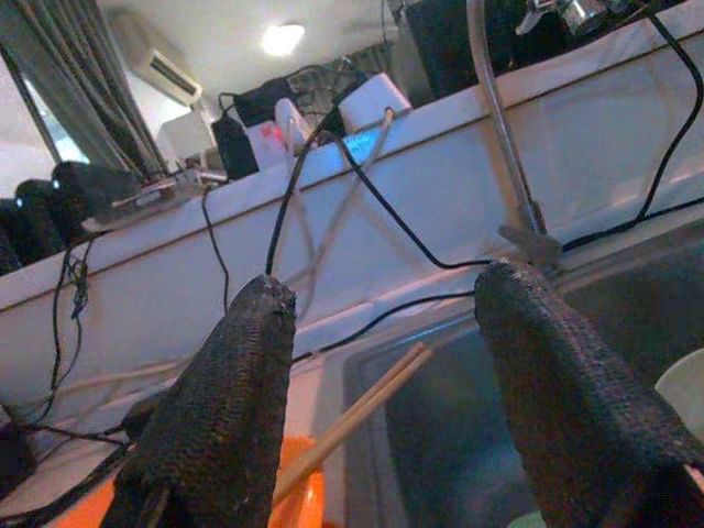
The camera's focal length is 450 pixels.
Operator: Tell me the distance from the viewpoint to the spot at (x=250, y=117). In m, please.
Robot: 0.574 metres
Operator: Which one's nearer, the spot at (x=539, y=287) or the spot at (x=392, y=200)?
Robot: the spot at (x=539, y=287)
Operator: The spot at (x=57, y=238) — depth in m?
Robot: 0.585 metres
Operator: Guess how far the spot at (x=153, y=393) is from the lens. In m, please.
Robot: 0.562 metres
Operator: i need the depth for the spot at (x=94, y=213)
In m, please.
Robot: 0.577 metres
